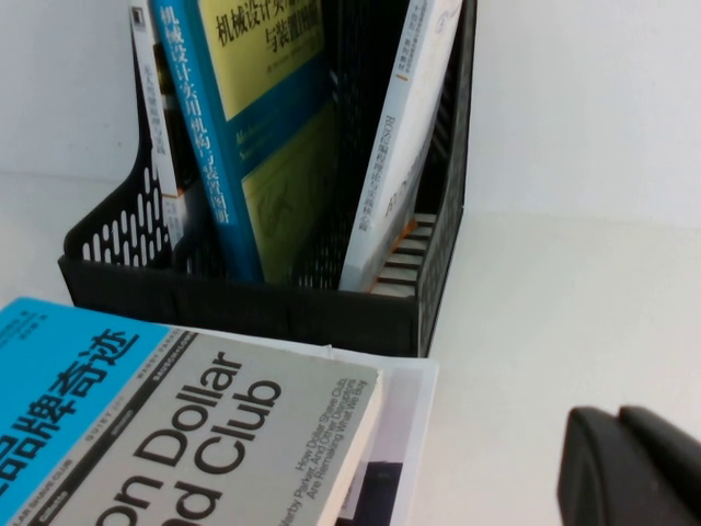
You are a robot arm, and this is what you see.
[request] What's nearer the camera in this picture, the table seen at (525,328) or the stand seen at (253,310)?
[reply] The stand is in front.
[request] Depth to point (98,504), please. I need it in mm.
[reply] Looks like 293 mm.
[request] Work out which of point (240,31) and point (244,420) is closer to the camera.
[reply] Point (244,420), I think.
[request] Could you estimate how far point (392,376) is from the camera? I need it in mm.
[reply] I'd estimate 415 mm.
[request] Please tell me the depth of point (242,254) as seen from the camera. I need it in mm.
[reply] 491 mm or so.
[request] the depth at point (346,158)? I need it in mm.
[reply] The depth is 549 mm.
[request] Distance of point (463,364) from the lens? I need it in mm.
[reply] Point (463,364) sits about 488 mm away.
